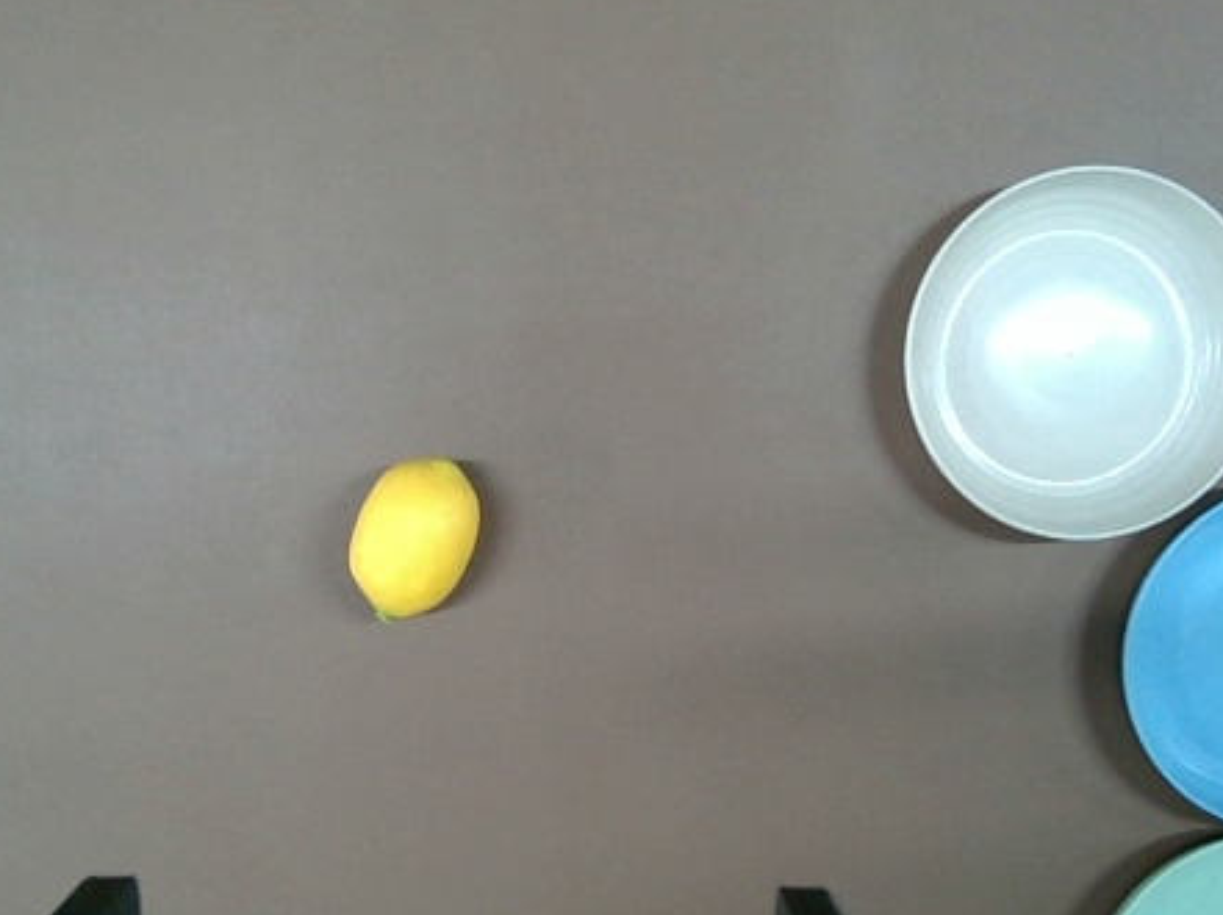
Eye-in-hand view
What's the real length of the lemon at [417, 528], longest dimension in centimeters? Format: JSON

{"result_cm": 8.9}

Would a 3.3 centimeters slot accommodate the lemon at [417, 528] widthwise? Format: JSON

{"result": false}

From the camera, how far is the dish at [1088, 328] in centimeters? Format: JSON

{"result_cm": 58.5}

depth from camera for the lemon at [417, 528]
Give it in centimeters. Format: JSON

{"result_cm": 54.8}

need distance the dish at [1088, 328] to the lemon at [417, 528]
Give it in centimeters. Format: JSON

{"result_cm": 38.1}

